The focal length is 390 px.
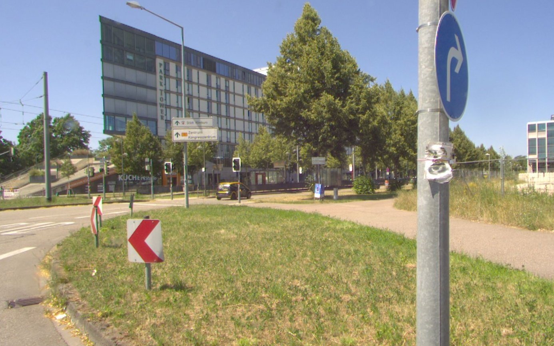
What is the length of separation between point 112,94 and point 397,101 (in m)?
50.2

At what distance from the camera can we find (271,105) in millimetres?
28358

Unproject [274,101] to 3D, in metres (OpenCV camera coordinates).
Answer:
(-0.15, -4.82, 27.96)

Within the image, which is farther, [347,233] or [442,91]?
[347,233]

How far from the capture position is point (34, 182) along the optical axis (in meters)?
67.0

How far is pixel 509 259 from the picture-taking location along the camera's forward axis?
6.72 metres

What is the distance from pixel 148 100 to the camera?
77.7 metres

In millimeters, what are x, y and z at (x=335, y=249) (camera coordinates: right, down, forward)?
(1113, 1383, 7318)

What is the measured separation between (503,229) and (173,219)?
1100cm

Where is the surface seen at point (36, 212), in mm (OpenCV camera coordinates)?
(-11760, 1882, 20470)

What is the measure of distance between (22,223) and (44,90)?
16.1 metres

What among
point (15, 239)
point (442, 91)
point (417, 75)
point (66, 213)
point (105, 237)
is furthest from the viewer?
point (66, 213)

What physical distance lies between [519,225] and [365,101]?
693 inches

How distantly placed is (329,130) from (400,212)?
477 inches

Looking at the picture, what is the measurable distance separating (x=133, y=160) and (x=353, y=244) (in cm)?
5558

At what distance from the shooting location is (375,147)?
42.8 metres

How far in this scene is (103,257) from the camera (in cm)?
689

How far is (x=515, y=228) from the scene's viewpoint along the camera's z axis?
10.1 meters

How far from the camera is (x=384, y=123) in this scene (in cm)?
3833

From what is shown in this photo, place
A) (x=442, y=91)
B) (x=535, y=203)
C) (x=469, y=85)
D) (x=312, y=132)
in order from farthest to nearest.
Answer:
(x=312, y=132) → (x=535, y=203) → (x=469, y=85) → (x=442, y=91)

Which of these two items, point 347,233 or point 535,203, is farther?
point 535,203

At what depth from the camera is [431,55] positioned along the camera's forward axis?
222cm

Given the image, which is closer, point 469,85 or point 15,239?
point 469,85
